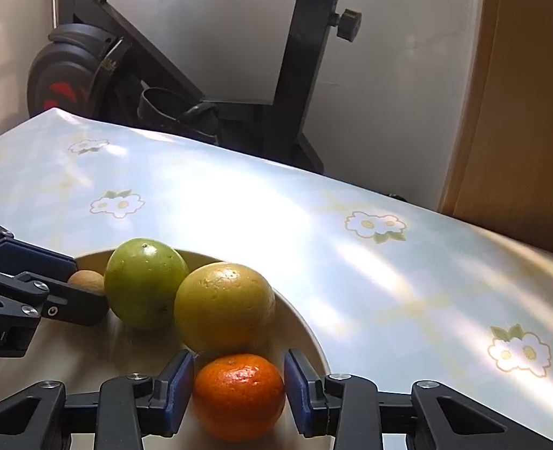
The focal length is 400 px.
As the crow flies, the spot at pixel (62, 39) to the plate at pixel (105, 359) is 950 mm.
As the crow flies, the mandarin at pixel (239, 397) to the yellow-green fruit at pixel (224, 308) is 49 mm.
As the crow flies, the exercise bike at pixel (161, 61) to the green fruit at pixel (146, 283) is 747 mm.
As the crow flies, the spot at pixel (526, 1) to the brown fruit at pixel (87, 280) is 377 mm.
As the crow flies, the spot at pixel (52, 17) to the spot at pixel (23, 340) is 1390 mm.
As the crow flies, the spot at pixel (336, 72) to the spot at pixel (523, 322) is 840 mm.
